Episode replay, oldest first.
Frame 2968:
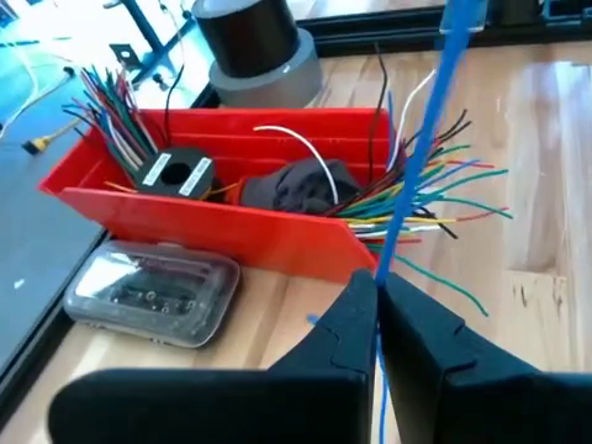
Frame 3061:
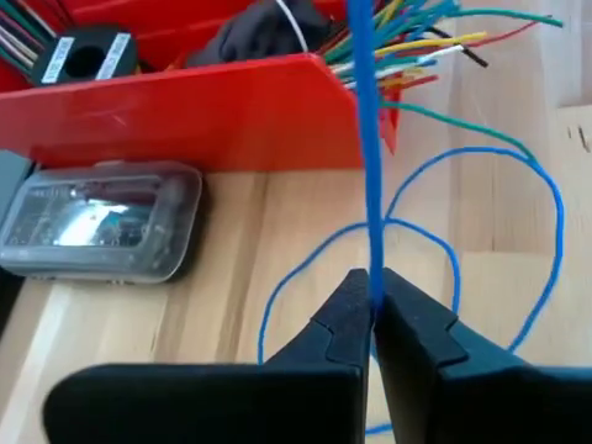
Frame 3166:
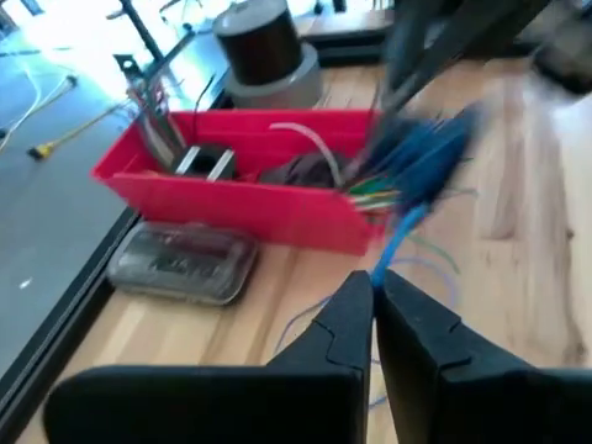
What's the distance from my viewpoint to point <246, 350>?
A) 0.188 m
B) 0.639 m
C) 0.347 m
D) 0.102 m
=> C
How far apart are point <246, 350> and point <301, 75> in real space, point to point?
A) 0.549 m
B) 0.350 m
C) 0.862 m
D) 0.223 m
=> B
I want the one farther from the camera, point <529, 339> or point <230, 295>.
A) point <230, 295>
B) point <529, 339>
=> A
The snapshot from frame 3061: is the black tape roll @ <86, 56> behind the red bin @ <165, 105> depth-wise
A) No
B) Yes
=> B
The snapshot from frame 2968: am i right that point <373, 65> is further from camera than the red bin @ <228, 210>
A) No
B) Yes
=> B
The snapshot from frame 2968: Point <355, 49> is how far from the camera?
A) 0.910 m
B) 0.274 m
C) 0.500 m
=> C
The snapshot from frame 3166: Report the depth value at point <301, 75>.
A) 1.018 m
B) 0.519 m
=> B
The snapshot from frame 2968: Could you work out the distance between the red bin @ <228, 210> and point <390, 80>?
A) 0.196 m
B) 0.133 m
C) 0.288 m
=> C
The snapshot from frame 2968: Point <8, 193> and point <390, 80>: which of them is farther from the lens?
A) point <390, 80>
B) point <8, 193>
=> B
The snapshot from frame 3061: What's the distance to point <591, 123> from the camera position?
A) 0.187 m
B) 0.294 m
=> A
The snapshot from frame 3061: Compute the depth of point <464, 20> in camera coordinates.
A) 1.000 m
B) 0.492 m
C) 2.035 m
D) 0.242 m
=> D
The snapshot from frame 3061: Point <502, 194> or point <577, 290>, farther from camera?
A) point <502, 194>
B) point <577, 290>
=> A
